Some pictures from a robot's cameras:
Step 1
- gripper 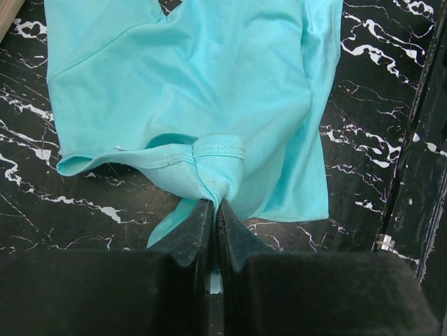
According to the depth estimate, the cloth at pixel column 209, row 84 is 356 mm from the camera.
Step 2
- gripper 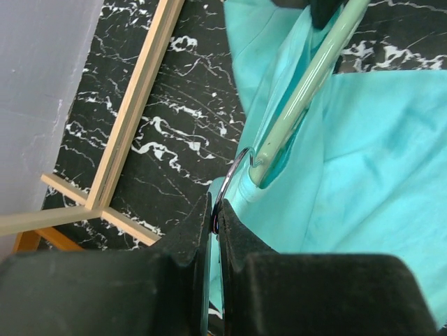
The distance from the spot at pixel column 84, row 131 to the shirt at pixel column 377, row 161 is 453 mm.
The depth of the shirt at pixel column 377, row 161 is 317 mm.
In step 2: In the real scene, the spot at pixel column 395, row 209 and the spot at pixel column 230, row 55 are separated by 296 mm, point to point.
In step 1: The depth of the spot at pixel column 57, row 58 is 328 mm.
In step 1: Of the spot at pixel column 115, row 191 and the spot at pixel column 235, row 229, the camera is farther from the spot at pixel column 115, row 191.
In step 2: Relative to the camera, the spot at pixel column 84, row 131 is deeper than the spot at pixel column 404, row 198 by 161 mm.
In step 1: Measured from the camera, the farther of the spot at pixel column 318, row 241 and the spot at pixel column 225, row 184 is the spot at pixel column 318, row 241.
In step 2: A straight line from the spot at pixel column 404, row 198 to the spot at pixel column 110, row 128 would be 438 mm long.
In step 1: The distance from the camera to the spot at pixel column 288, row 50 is 345 mm.
